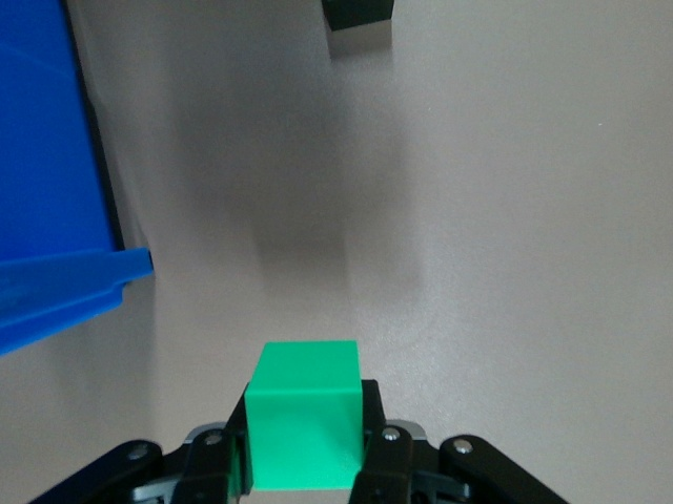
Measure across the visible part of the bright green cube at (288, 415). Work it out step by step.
Physical span ≈ 3.4 cm
Edge pixels: (247, 417), (362, 414)
Apparent span = √((362 − 247)² + (417 − 414)²) = 115 px
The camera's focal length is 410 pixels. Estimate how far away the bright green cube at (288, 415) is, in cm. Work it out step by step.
Depth = focal length × physical span ÷ apparent span = 410 × 3.4 ÷ 115 = 12.1 cm
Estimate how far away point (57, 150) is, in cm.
20.5
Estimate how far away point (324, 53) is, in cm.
23.3
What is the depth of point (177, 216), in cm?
24.7
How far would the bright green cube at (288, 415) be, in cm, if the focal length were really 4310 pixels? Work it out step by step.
Depth = focal length × physical span ÷ apparent span = 4310 × 3.4 ÷ 115 = 127.4 cm
